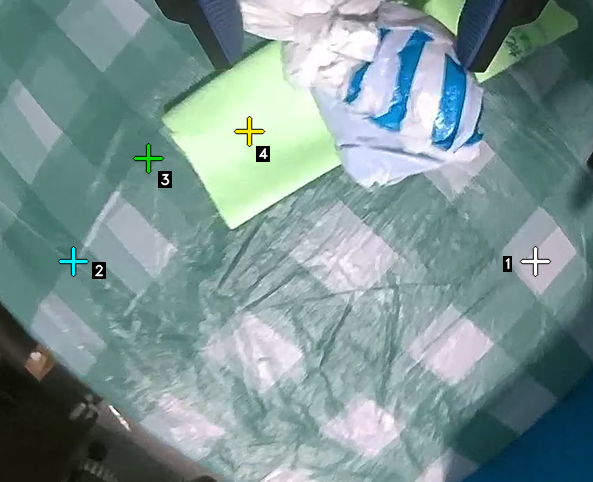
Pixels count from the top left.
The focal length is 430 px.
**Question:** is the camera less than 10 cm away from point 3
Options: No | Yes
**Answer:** No

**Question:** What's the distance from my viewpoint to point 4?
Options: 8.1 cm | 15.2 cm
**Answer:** 15.2 cm

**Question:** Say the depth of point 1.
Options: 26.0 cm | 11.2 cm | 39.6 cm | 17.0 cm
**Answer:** 17.0 cm

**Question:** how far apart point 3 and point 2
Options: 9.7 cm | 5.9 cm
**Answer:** 5.9 cm

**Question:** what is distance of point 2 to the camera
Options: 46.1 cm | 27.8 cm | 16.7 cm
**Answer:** 16.7 cm

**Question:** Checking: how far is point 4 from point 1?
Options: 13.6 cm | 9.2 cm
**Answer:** 13.6 cm

